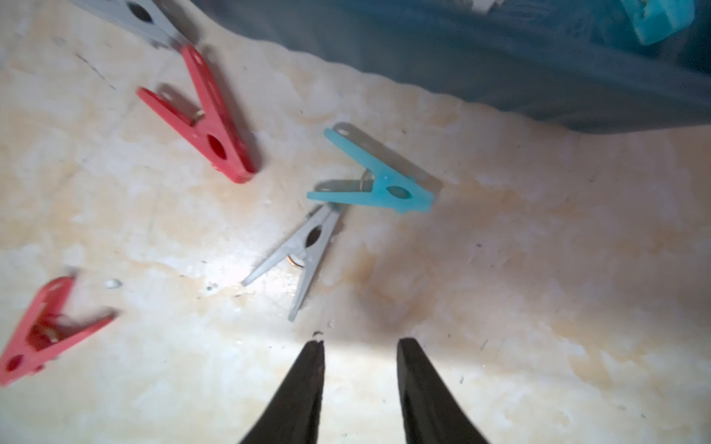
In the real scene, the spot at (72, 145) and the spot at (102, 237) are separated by 0.04 m, point to point.
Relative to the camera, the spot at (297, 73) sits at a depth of 0.11 m.
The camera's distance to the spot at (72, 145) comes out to 0.12 m.
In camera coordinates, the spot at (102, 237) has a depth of 0.12 m.
